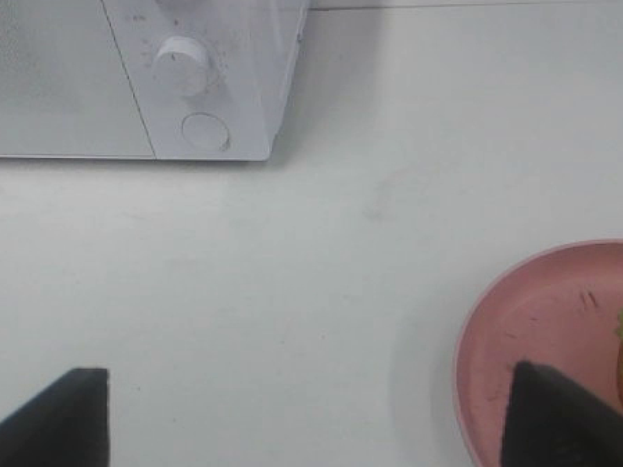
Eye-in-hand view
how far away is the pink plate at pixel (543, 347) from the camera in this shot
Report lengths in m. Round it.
0.41 m.
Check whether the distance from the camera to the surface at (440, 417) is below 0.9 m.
Yes.
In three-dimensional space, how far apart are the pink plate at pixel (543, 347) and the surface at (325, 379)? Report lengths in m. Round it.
0.13 m.
